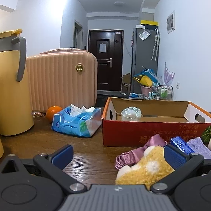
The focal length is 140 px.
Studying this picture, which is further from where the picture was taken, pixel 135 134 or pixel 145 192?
pixel 135 134

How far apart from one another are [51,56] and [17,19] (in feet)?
10.616

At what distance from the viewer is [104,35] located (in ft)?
14.298

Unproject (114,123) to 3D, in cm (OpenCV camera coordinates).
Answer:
(2.1, 4.1, 31.4)

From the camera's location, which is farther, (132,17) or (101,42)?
(101,42)

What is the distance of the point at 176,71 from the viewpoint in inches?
71.50

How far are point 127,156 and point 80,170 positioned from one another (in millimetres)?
97

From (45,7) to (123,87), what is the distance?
3.287 m

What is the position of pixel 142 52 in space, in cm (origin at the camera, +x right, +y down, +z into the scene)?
(76.4, -113.9, 283.7)

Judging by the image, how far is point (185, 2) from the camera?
4.198 ft

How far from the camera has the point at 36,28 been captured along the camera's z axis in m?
2.411

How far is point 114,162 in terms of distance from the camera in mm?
279

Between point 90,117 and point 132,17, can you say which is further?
point 132,17

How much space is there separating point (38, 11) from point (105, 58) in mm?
2748

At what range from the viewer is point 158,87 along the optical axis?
196.6cm

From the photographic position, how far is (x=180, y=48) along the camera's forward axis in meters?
1.646

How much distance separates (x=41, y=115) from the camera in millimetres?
521

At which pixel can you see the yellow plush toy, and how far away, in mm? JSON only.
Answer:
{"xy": [144, 168], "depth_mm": 179}
